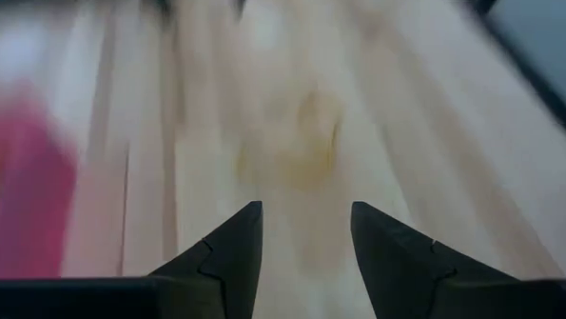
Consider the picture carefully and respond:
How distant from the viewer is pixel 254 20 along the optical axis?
0.357m

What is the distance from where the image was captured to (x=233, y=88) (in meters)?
0.309

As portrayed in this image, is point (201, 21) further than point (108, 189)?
Yes

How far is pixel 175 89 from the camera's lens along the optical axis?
31.5 cm

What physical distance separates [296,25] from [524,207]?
275mm

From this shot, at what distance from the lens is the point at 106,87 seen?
326 mm

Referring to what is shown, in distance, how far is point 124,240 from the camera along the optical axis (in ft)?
0.791

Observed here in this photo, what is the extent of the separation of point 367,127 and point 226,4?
0.239m

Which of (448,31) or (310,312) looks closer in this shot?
(310,312)

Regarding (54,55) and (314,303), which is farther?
(54,55)

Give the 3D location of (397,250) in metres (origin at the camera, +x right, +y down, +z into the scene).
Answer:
(0.027, 0.021, 0.072)

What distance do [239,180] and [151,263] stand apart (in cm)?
9.2

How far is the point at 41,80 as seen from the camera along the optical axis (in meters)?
0.339

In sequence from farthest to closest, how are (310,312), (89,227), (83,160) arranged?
(83,160), (89,227), (310,312)

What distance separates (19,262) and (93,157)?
9.9 centimetres

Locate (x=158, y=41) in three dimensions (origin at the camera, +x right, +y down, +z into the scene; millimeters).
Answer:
(-144, -136, 354)

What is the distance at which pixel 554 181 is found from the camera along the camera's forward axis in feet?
0.773

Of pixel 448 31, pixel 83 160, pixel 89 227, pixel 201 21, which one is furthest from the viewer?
pixel 201 21

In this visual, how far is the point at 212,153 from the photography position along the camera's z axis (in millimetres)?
274

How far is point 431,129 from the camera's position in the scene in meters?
0.266

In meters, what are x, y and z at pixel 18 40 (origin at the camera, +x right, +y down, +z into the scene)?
(-0.328, -0.148, 0.377)

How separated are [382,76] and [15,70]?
41.0 centimetres

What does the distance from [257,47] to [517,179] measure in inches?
10.56
